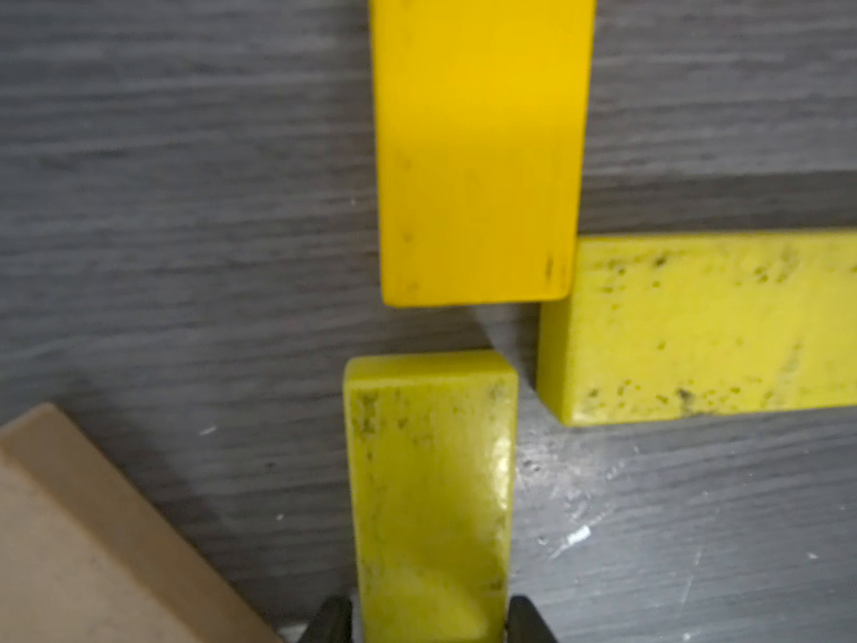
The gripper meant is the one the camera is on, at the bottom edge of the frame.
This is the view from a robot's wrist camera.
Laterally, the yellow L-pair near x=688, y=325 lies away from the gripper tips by 4.4 centimetres to the right.
